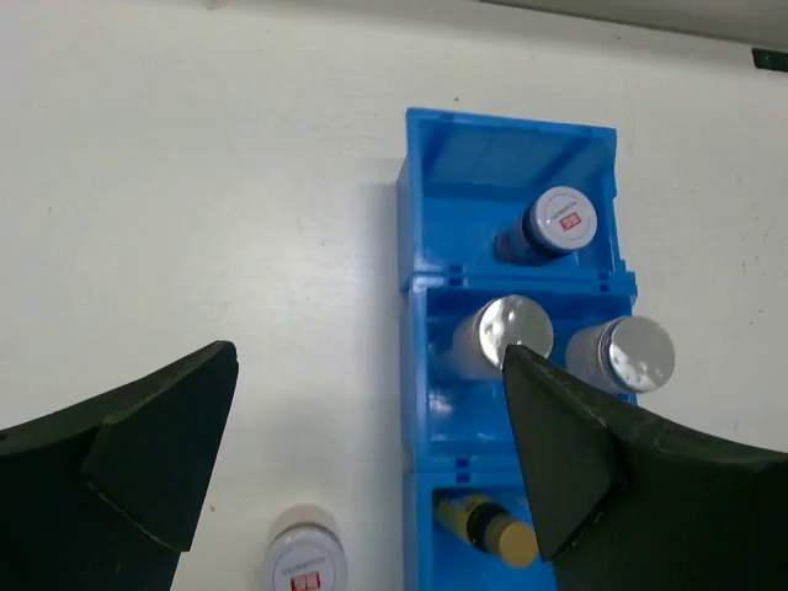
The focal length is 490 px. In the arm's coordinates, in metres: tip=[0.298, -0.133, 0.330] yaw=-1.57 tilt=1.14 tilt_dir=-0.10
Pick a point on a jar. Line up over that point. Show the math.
Jar: at (304, 560)
Going straight down, the gripper lands at: (307, 399)
Offset right in the picture ≈ -0.003 m
Offset up in the picture ≈ -0.116 m
Picture right, in the arm's axes = (cos(yaw), sin(yaw)) = (cos(-1.57), sin(-1.57)) = (0.001, -1.000)
Picture up, in the arm's axes = (-sin(yaw), cos(yaw)) = (1.000, 0.001)
Move = offset right × picture right + offset up × picture up = -0.003 × (0.001, -1.000) + (-0.116) × (1.000, 0.001) = (-0.116, 0.003) m
Goal = tip + move = (0.298, -0.133) + (-0.116, 0.003) = (0.182, -0.130) m
Distance to move = √((-0.116)² + 0.003²) = 0.116 m
Lined up already (within 0.02 m)? 0.116 ≥ 0.02, so no
